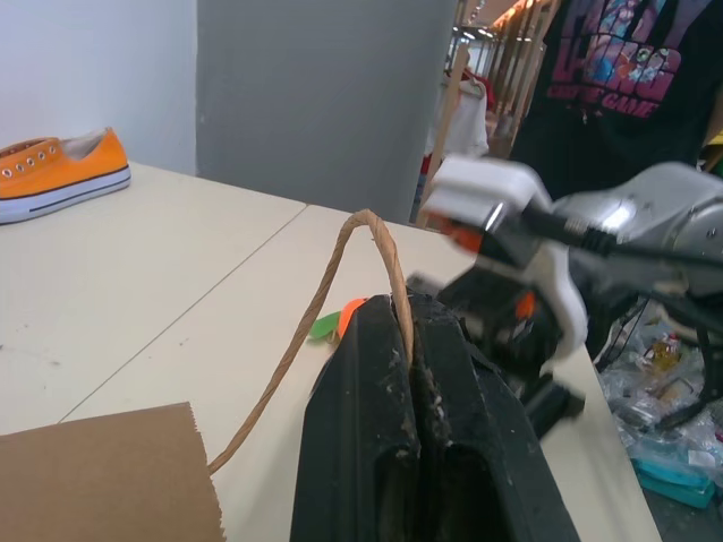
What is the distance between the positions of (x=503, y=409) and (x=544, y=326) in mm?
151

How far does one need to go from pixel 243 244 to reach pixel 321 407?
1.574 feet

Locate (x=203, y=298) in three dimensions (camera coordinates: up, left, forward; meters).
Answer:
(-0.025, 0.147, 0.418)

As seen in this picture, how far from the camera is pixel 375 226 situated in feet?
0.305

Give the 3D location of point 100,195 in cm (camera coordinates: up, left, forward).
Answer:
(9.9, 34.0, 57.9)

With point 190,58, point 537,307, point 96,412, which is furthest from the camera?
point 190,58

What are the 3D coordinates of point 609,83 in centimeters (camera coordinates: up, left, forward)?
(38.5, -50.6, 90.7)

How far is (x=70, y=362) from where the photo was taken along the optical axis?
0.320 metres

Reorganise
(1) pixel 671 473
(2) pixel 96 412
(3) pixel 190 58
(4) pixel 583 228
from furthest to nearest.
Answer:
1. (1) pixel 671 473
2. (3) pixel 190 58
3. (2) pixel 96 412
4. (4) pixel 583 228

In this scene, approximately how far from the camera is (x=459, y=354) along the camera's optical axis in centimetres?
6.8

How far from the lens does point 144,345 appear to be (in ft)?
1.146

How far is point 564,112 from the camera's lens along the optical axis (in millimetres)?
933

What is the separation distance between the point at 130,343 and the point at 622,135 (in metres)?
0.982

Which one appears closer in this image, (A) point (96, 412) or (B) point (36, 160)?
(A) point (96, 412)

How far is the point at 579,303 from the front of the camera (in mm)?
198

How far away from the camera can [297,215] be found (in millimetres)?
629

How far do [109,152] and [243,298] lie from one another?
1.091ft

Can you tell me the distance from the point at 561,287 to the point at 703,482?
1266 millimetres

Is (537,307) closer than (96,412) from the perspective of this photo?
Yes

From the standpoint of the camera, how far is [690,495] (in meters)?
1.097

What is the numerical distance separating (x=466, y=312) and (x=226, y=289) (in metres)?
0.300

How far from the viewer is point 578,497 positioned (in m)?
0.274

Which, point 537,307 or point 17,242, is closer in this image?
point 537,307
